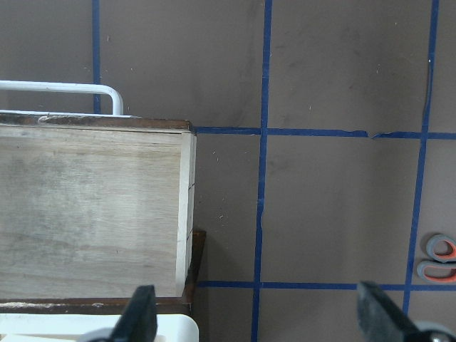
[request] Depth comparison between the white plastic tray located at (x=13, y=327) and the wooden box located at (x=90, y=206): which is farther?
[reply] The wooden box
